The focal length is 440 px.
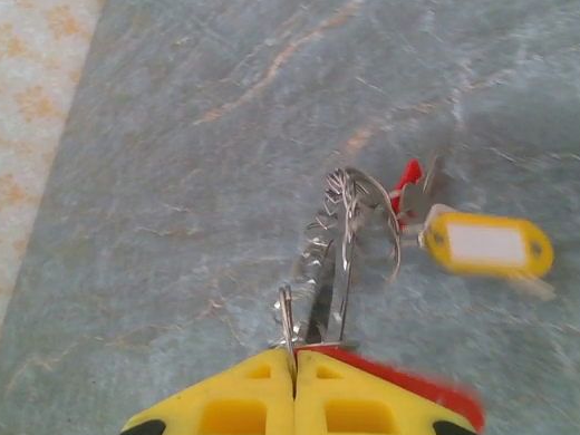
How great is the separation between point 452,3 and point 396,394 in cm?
23.2

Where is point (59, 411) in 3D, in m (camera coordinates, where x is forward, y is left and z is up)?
(0.427, 0.223, -0.188)

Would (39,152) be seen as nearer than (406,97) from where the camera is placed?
No

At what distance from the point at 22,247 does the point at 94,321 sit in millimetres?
342

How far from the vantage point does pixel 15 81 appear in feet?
2.144

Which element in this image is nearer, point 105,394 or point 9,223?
point 105,394

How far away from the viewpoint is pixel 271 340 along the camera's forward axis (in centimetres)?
26.5

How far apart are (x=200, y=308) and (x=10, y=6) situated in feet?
2.000

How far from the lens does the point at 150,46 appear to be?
50.6cm

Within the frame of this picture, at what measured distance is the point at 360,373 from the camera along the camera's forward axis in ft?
0.262

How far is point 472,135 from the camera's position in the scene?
8.25 inches

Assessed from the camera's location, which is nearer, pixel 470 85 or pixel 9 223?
pixel 470 85

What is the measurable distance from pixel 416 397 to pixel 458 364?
0.438 feet

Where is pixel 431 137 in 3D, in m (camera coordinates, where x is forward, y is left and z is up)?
(0.225, -0.074, 0.042)

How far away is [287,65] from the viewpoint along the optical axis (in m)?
0.322

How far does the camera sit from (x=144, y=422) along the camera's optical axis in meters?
0.065

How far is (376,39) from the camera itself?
0.878 feet
